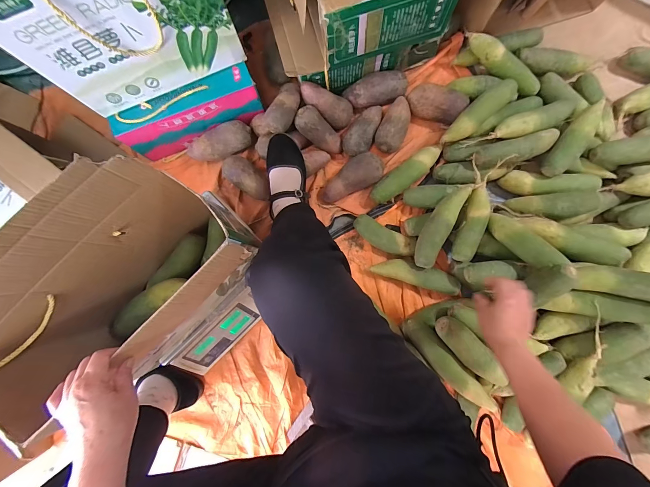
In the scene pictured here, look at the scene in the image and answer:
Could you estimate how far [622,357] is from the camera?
0.55 meters

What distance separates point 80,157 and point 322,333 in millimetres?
306

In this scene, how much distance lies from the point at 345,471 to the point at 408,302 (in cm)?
45.9

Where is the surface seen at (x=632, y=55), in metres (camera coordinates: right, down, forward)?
(0.798, -0.490, 0.718)

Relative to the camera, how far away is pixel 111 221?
372 millimetres

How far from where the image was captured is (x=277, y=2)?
0.63 metres

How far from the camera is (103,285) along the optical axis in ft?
1.56

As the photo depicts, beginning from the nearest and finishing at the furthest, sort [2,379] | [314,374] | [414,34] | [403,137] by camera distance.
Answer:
1. [314,374]
2. [2,379]
3. [414,34]
4. [403,137]

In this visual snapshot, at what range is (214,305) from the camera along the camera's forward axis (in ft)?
1.95

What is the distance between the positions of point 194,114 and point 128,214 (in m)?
0.37

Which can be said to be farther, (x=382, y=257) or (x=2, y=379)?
(x=382, y=257)

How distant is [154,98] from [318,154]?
389 mm

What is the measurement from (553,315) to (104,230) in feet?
2.77

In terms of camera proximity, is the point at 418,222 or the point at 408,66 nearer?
the point at 418,222

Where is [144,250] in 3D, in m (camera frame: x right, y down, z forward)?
(-0.315, 0.012, 0.481)

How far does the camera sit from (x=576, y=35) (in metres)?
0.78

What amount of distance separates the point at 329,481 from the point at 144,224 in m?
0.42

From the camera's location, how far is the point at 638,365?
557 mm

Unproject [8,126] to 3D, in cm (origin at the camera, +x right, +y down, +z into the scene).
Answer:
(-71.0, -26.2, 62.1)

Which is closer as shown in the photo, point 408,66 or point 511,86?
point 511,86

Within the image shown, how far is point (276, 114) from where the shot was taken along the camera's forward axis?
0.63 meters

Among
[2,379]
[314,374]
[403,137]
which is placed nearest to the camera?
[314,374]

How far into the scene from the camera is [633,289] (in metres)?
0.51
